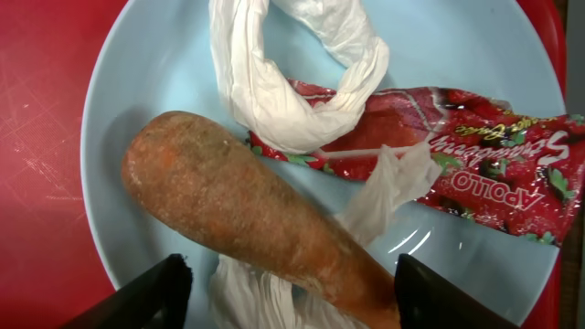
How much space is there between your fingertips and the light-blue plate near 466,46? 12.2 cm
Left/right offset of the red wrapper near 508,155 with respect to the end effector? 8.3 cm right
